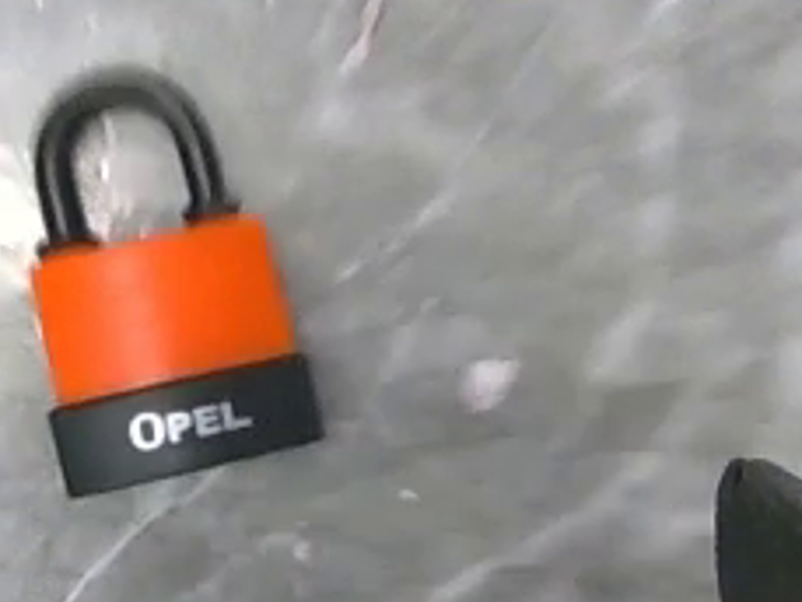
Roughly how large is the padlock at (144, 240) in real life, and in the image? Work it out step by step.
Physical size ≈ 7.6 cm
Edge pixels: (105, 71), (197, 470)
Size in the image = sqrt((197 - 105)^2 + (470 - 71)^2) = 409 px
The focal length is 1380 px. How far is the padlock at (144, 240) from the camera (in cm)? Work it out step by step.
Distance = focal length * physical size / size in the image = 1380 * 7.6 / 409 = 25.6 cm
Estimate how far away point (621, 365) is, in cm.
27.2
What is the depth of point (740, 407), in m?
0.28
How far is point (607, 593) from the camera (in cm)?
27.2
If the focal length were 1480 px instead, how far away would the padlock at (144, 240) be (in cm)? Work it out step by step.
Distance = focal length * physical size / size in the image = 1480 * 7.6 / 409 = 27.5 cm
